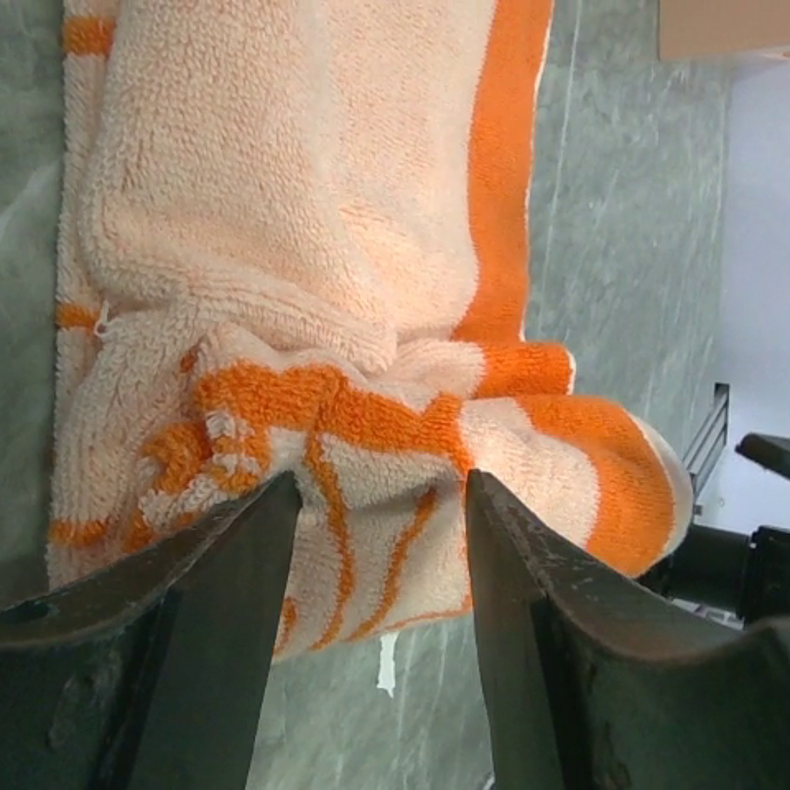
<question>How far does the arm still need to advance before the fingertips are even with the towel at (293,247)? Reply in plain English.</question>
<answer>3.8cm in the pointing direction.</answer>
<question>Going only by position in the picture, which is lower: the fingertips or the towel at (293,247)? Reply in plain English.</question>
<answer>The fingertips are lower in the picture.</answer>
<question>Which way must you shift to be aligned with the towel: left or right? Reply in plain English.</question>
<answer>The answer is left.</answer>
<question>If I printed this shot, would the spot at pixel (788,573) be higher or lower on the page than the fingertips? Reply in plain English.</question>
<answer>The spot at pixel (788,573) is lower in the shot.</answer>
